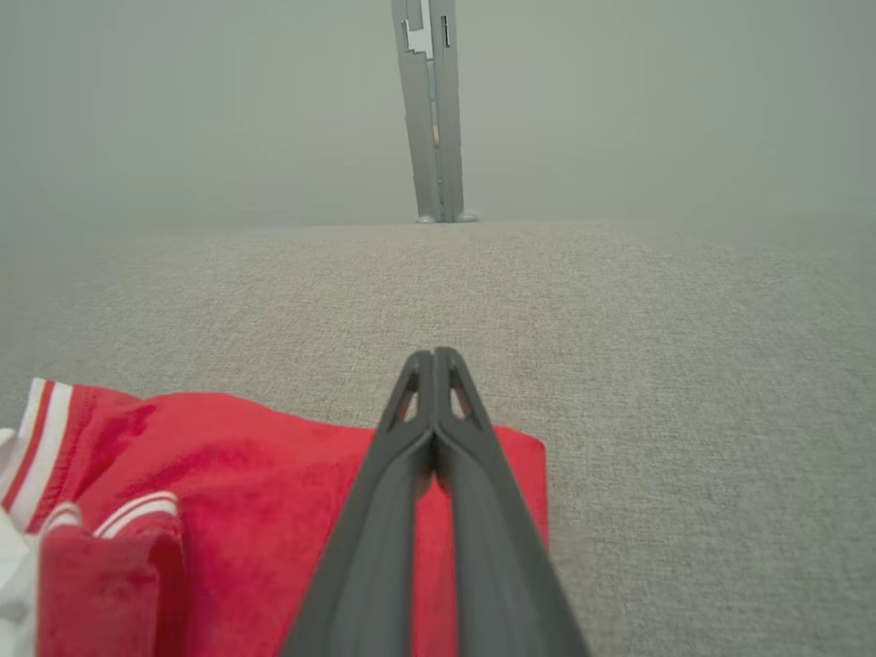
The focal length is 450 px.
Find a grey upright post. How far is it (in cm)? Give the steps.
Location: (432, 118)
Edges: (405, 113), (460, 108)
Size in the image = sqrt((460 - 405)**2 + (113 - 108)**2) = 55 px
Actual size ~ 7.7 cm
Depth = focal length * actual size / size in the image = 450 * 7.7 / 55 = 63.0 cm
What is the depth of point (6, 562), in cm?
13.4
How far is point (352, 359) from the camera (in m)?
0.251
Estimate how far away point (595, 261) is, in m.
0.319
